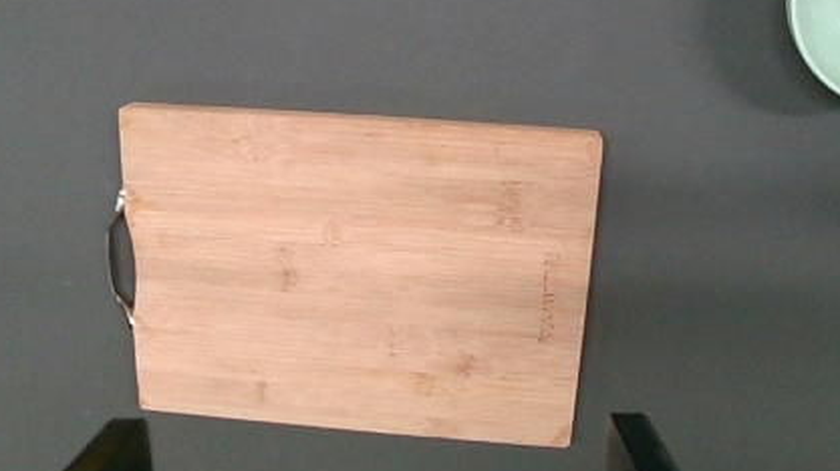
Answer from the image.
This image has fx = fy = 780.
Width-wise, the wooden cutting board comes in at thirteen inches.
